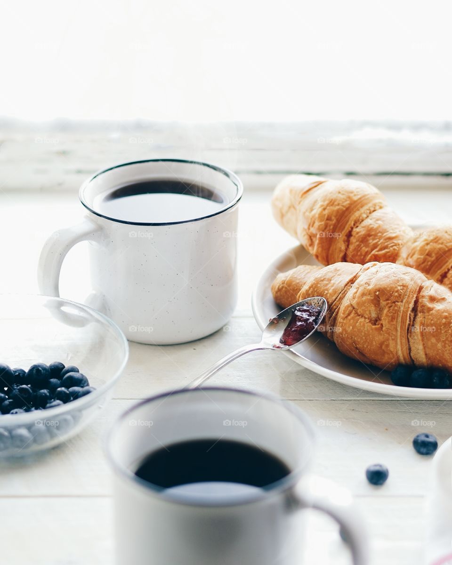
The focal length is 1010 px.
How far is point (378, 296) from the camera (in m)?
0.525
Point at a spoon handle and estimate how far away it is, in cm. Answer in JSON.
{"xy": [223, 363], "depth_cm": 51.5}
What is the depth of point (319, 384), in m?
0.533
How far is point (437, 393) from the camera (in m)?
0.496
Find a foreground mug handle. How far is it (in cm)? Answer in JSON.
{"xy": [59, 254], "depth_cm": 54.1}
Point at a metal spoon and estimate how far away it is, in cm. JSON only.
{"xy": [267, 338], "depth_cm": 54.6}
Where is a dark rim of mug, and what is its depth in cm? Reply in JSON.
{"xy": [200, 500], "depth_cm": 35.9}
